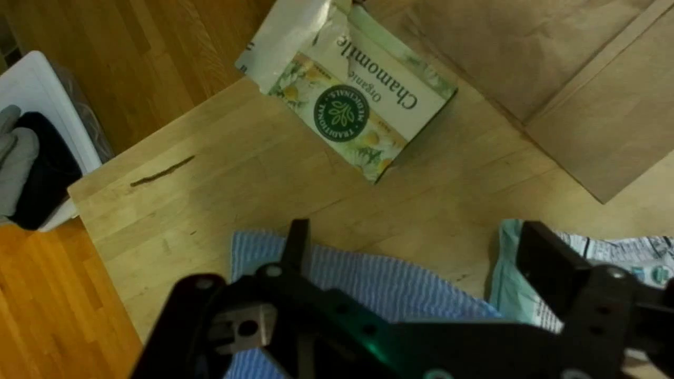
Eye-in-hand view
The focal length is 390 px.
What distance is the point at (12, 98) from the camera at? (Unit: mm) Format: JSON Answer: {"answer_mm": 1423}
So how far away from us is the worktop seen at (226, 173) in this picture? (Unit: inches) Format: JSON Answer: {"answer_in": 14.3}
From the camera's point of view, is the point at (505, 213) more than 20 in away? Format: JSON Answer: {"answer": false}
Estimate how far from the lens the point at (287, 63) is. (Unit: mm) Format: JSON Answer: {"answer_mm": 205}
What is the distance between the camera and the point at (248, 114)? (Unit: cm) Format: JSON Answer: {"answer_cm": 35.0}
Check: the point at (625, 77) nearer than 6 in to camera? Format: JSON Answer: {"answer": false}
